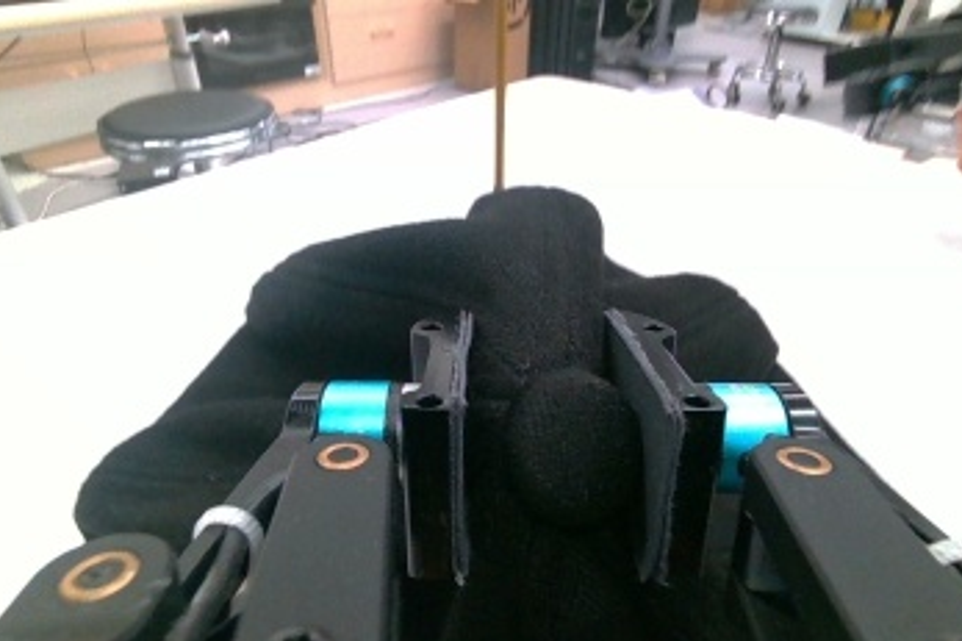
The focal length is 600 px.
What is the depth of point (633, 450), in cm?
9.0
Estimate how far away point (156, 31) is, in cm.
189.8
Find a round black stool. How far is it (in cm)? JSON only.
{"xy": [184, 131], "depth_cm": 104.4}
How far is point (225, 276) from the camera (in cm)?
35.5
